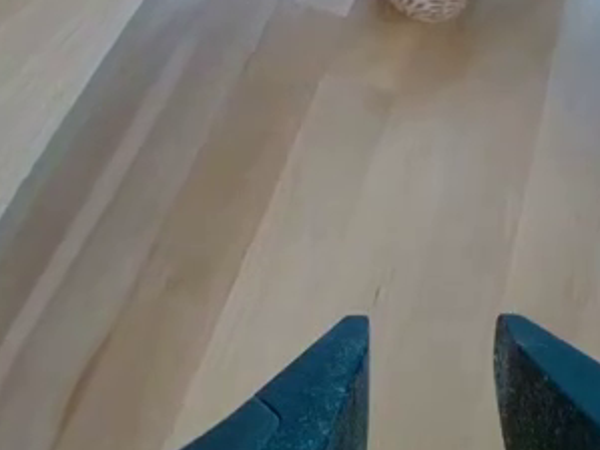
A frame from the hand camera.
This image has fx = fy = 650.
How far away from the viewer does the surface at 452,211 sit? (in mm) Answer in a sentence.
The range from the camera to the surface at 452,211 is 374 mm.

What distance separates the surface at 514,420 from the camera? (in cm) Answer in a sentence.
From where the picture was taken, the surface at 514,420 is about 9.1 cm away.

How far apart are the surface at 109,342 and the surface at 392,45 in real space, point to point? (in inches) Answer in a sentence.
The 3D distance between the surface at 109,342 and the surface at 392,45 comes to 10.0 in.

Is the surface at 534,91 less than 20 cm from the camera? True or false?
False.

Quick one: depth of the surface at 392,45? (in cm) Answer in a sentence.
Looking through the camera, the surface at 392,45 is about 42.9 cm away.

